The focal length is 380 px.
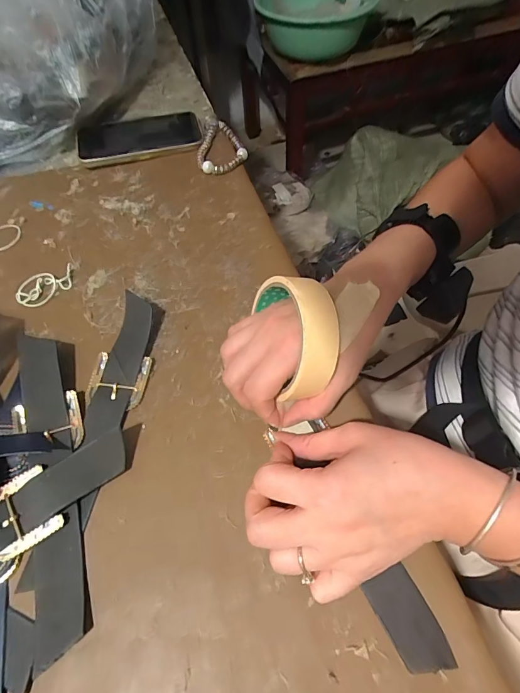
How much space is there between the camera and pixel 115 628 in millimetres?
233

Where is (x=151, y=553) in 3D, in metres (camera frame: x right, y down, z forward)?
(-0.072, 0.138, 0.251)

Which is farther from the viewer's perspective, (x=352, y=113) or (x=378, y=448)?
(x=352, y=113)

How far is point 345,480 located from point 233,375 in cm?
10.4

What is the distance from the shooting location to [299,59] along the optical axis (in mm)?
995

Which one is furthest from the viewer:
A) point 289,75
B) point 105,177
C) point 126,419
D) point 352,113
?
point 352,113

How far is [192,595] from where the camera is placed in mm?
239

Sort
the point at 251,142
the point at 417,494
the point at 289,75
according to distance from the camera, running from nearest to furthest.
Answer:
1. the point at 417,494
2. the point at 289,75
3. the point at 251,142

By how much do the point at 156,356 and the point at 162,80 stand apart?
504mm

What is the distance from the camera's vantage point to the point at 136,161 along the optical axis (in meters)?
0.474

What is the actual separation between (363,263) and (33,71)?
17.08 inches

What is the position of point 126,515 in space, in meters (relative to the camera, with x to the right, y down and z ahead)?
(-0.094, 0.118, 0.264)

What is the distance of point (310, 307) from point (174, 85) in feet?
1.722

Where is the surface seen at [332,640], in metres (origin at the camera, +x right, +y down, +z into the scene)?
(0.043, 0.175, 0.225)

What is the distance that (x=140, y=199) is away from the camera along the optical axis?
441 millimetres

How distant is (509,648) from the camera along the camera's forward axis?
337 mm

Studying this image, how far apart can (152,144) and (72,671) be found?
597mm

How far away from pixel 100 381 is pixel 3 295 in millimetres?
156

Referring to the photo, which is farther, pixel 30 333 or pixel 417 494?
pixel 30 333

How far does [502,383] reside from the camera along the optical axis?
31.8 centimetres

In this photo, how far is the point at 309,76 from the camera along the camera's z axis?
1.067m

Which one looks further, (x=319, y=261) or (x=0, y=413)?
(x=319, y=261)

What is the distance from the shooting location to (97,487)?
269 millimetres
